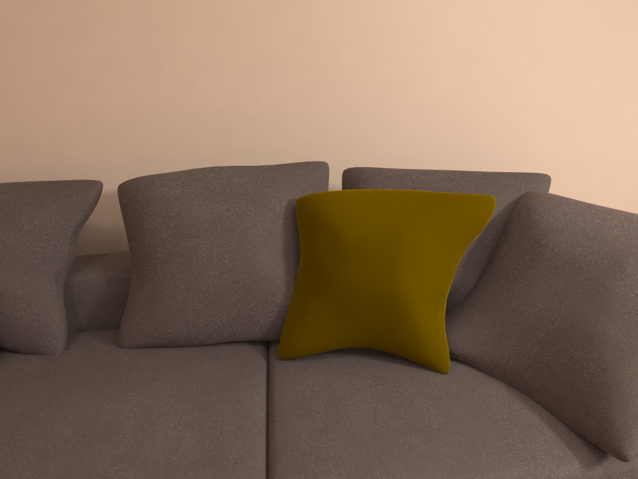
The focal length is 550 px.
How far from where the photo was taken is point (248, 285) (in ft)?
5.96

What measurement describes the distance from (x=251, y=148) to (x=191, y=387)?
3.76 ft

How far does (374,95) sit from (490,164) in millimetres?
628

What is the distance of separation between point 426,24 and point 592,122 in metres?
0.89

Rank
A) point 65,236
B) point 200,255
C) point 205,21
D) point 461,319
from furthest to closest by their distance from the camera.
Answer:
point 205,21 → point 65,236 → point 200,255 → point 461,319

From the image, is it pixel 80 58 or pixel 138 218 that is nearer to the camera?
pixel 138 218

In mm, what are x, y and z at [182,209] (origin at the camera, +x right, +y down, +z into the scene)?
(-460, -102, 1860)

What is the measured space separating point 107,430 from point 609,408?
1.24 m

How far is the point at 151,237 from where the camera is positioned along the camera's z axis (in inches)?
74.0

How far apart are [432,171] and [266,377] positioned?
936 mm

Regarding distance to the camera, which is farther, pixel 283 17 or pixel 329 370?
pixel 283 17

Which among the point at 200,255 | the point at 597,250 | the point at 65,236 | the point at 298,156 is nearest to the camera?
the point at 597,250

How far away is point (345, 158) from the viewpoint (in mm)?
2461

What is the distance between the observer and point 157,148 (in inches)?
93.6

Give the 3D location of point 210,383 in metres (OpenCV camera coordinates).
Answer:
(-0.32, 0.43, 1.65)

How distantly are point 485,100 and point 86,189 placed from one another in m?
1.70

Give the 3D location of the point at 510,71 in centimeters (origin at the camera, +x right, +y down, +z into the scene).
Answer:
(83, -73, 240)

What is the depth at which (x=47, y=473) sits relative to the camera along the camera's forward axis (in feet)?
4.33

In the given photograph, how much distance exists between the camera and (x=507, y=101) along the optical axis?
2443 millimetres

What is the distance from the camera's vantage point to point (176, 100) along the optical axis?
2323 mm

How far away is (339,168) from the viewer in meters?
2.47

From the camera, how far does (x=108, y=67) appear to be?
2.26m

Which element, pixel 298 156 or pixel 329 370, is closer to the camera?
pixel 329 370
